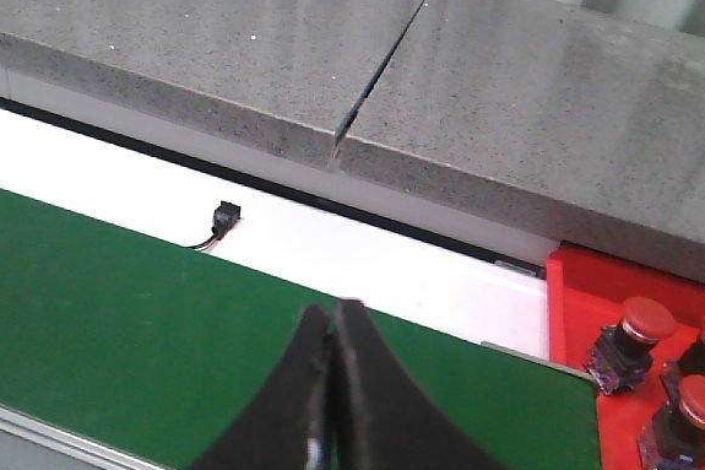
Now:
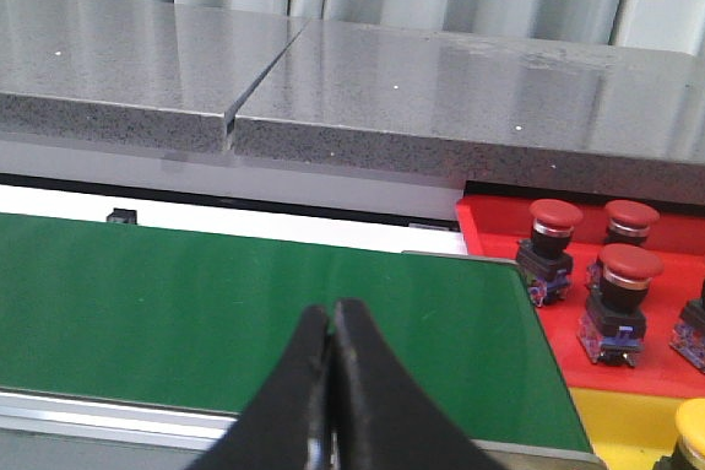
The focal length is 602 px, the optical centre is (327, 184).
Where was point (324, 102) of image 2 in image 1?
[436, 124]
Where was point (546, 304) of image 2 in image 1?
[614, 394]
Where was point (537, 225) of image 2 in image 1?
[625, 323]
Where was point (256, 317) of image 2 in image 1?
hidden
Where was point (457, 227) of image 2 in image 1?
[544, 277]
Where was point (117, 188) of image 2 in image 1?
[226, 170]
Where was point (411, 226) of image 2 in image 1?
[497, 264]
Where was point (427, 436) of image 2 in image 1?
on the gripper
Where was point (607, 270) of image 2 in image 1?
[684, 403]
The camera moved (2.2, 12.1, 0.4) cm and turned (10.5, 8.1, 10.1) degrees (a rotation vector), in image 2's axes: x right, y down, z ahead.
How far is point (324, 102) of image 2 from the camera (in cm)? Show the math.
Match in image 1: (436, 124)
Lens distortion: small
With the camera's turn undone = (436, 124) rotated by (-10.5, -8.1, -10.1) degrees = (347, 224)
Disparity in y = 224 - 102 = 122 px
Pixels from centre = 224 - 184 = 40 px
Depth = (focal length · move down - pixels from centre · move ahead) / disparity = (602 · 12.1 - 40 · 0.4) / 122 = (7284.2 - 16) / 122 = 7268.2 / 122 = 59.6 cm
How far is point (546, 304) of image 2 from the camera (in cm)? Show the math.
Match in image 1: (614, 394)
Lens distortion: small
With the camera's turn undone = (614, 394) rotated by (-10.5, -8.1, -10.1) degrees = (574, 460)
Disparity in y = 460 - 304 = 156 px
Pixels from centre = 460 - 184 = 276 px
Depth = (focal length · move down - pixels from centre · move ahead) / disparity = (602 · 12.1 - 276 · 0.4) / 156 = (7284.2 - 110.4) / 156 = 7173.8 / 156 = 46.0 cm
